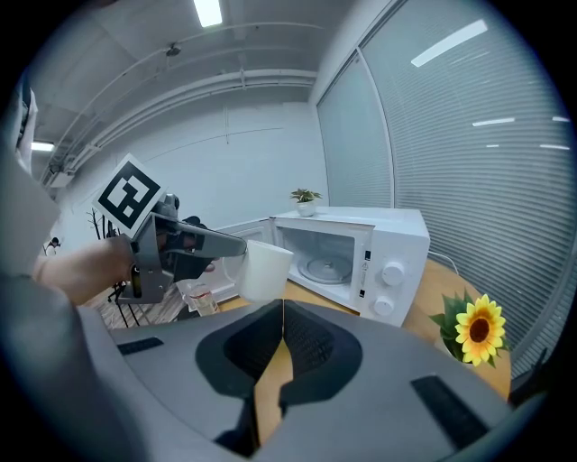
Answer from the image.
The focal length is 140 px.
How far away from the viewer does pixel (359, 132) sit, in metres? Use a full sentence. The camera is separated from pixel (359, 132) by 1.016 metres.
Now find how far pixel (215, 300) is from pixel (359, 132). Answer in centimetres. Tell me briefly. Straight-line distance, pixel (359, 132) to pixel (215, 300): 159.8 centimetres.
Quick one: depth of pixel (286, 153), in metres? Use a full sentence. In this image, the depth of pixel (286, 153) is roughly 1.870 metres.
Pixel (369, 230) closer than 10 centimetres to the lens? Nope.
